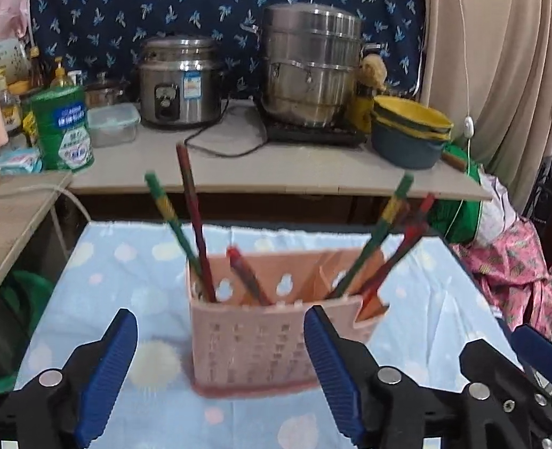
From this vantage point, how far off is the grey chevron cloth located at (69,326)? no grey chevron cloth in this image
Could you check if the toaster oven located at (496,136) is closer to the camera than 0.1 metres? not in the image
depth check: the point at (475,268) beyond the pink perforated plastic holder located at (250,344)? yes
